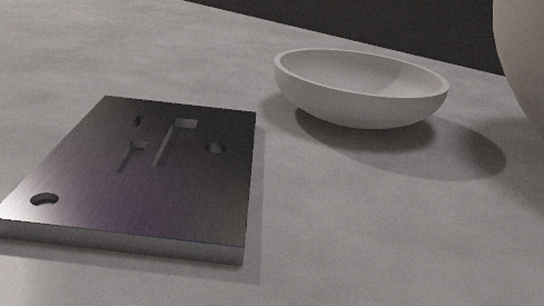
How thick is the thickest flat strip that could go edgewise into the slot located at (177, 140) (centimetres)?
1.7
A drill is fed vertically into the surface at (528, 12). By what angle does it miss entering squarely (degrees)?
84
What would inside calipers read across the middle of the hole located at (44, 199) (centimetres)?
1.4
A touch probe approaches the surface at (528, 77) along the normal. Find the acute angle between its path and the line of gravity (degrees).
59
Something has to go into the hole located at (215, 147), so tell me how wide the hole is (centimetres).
1.6
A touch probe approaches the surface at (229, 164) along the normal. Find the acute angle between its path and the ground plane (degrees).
90
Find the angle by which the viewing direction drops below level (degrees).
24
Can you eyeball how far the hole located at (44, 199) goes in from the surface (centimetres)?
0.4
